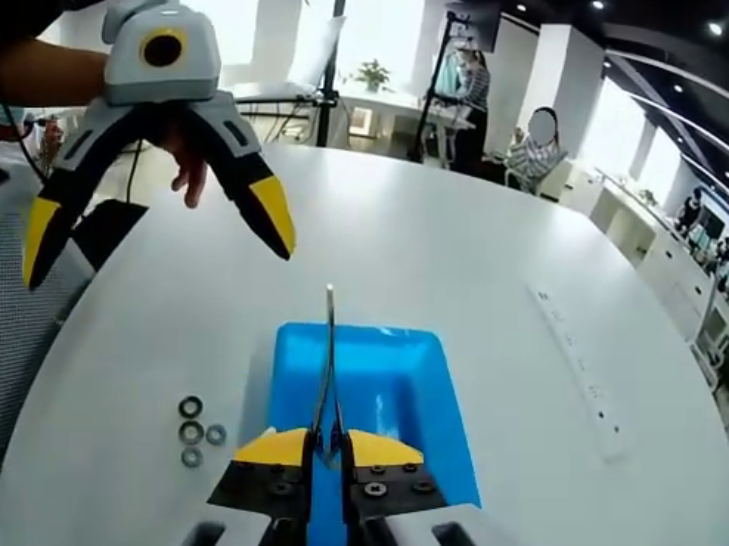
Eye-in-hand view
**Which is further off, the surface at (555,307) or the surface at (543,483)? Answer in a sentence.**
Of the surface at (555,307) and the surface at (543,483), the camera is farther from the surface at (555,307).

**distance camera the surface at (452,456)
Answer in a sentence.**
The camera is separated from the surface at (452,456) by 17.1 cm.

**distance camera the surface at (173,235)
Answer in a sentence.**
Relative to the camera, the surface at (173,235) sits at a depth of 34.9 cm.

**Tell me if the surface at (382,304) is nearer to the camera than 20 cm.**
No.

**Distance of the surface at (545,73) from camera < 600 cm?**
Yes.

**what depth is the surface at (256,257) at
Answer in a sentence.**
From the viewpoint of this photo, the surface at (256,257) is 34.7 cm away.

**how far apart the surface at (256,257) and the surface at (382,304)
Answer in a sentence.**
Between the surface at (256,257) and the surface at (382,304), the distance is 15.5 cm.

